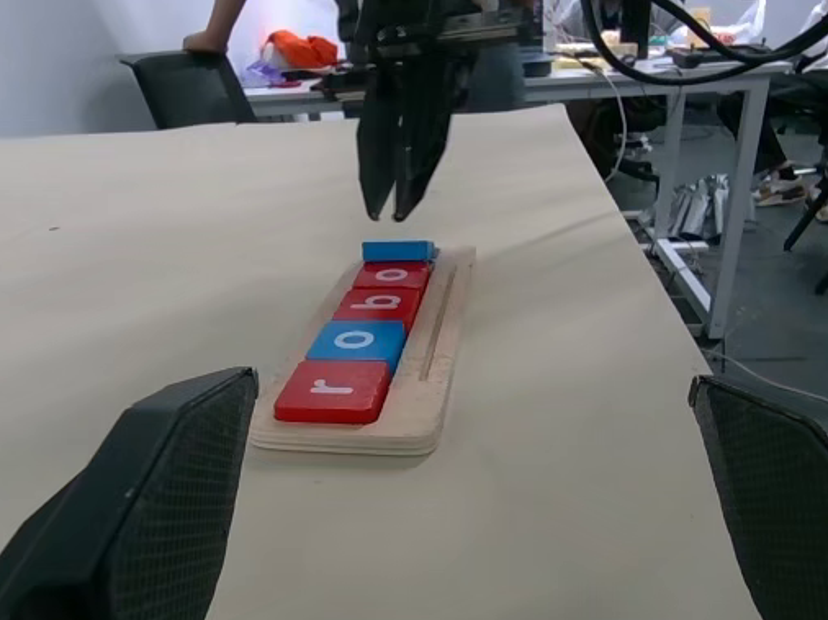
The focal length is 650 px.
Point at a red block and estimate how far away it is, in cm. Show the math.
Pixel: (324, 391)
Edges: (282, 390), (385, 393)
Apparent size = √((385 − 282)² + (393 − 390)²) = 103 px
True size ≈ 3.1 cm
Distance from the camera = focal length × true size ÷ apparent size = 650 × 3.1 ÷ 103 = 19.6 cm
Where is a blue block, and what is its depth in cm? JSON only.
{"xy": [347, 341], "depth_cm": 22.3}
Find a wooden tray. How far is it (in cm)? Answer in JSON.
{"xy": [408, 431], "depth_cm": 18.1}
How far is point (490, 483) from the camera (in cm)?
16.9
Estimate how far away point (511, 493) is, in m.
0.164
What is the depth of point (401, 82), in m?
0.269
